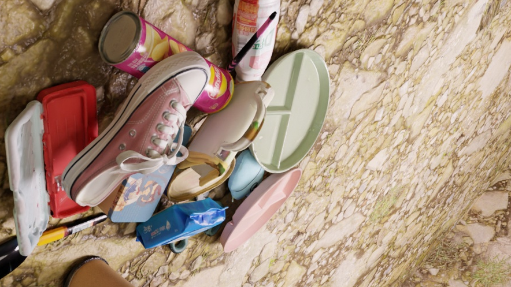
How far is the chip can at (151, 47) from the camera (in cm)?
71.1
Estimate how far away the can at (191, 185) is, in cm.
88.8
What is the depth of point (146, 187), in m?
0.750
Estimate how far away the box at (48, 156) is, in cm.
67.2
